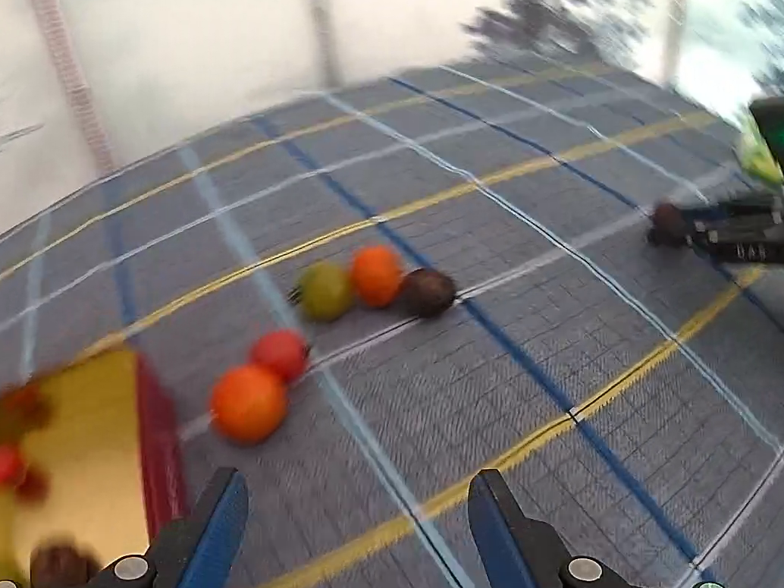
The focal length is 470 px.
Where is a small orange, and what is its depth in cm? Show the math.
Location: (249, 394)
Edges: (226, 436), (270, 371)
Size in the image = √((270 - 226)² + (436 - 371)²) = 78 px
Actual size ≈ 4.2 cm
Depth = focal length × actual size / size in the image = 470 × 4.2 / 78 = 25.3 cm
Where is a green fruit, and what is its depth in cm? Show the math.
Location: (325, 288)
Edges: (304, 269), (345, 313)
Size in the image = √((345 - 304)² + (313 - 269)²) = 60 px
Actual size ≈ 3.7 cm
Depth = focal length × actual size / size in the image = 470 × 3.7 / 60 = 29.0 cm
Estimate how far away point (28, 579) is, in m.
0.204
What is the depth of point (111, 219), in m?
0.442
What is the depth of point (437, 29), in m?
0.822
